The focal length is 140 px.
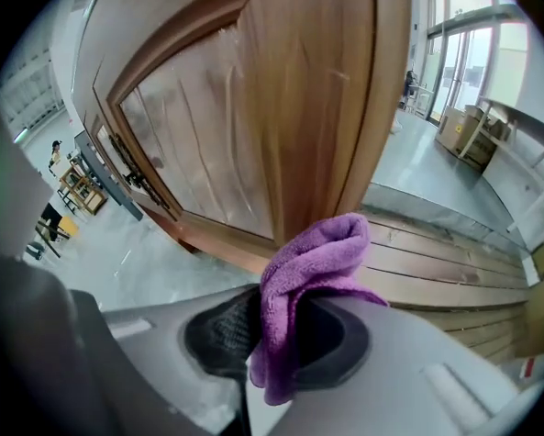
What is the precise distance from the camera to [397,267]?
349 mm

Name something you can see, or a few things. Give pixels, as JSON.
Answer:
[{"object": "slatted wooden platform", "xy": [445, 267]}, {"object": "wooden sink cabinet", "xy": [289, 102]}, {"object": "purple cloth", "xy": [311, 275]}]

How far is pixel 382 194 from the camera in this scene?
1.510 ft

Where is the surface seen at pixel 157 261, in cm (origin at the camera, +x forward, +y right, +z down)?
(66.5, -66.7, 25.1)

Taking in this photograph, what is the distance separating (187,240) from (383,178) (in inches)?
34.87

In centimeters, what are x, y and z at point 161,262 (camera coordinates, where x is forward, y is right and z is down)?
(65.7, -62.4, 25.5)

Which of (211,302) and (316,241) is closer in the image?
(211,302)

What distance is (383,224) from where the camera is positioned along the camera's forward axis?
45.8 centimetres

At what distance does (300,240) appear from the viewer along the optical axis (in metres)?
0.09

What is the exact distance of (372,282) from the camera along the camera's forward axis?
0.34 meters

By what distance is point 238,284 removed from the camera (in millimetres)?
577

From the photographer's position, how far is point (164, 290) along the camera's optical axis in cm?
56.6

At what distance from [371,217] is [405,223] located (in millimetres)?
174

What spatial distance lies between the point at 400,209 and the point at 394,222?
0.07m

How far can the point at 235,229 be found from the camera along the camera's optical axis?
0.625 feet

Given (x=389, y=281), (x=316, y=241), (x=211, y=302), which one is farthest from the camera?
(x=389, y=281)

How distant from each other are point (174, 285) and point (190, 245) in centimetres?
22.1

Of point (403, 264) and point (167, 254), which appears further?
point (167, 254)
